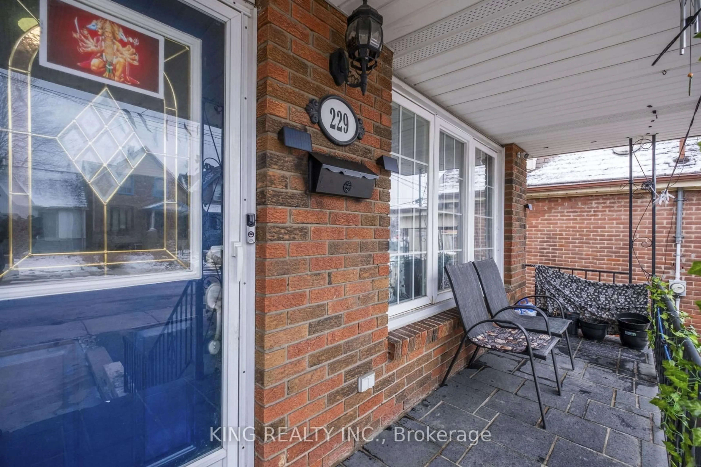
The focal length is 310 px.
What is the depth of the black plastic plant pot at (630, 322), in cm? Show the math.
Endpoints: (617, 321), (650, 321)
Real size ≈ 37.3 cm
Size in the image = 650 − 617 = 33 px
Depth = focal length × real size ÷ size in the image = 310 × 37.3 ÷ 33 = 350.4 cm
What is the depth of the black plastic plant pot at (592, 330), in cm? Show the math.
Endpoints: (579, 323), (609, 323)
Real size ≈ 35.4 cm
Size in the image = 609 − 579 = 30 px
Depth = focal length × real size ÷ size in the image = 310 × 35.4 ÷ 30 = 365.8 cm
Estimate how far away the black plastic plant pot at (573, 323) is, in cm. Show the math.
Endpoints: (572, 311), (570, 335)
Real size ≈ 29.3 cm
Size in the image = √((572 − 570)² + (335 − 311)²) = 24 px
Depth = focal length × real size ÷ size in the image = 310 × 29.3 ÷ 24 = 378.5 cm
